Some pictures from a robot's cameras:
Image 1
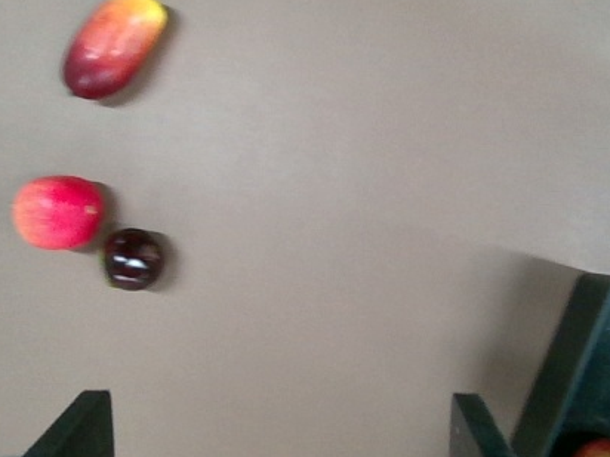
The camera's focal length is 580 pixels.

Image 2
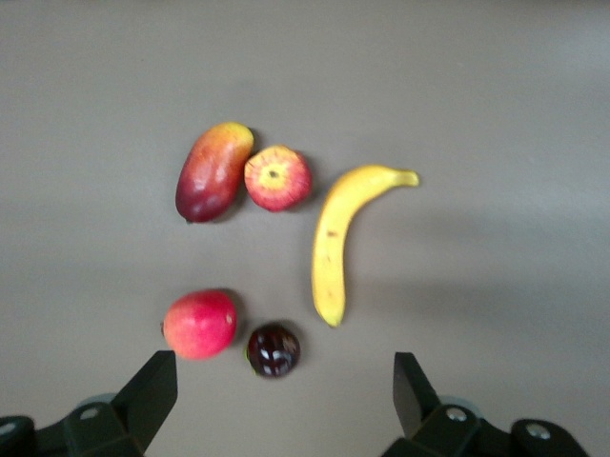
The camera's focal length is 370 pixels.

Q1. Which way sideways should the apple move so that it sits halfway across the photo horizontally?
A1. right

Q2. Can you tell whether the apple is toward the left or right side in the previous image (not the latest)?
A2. left

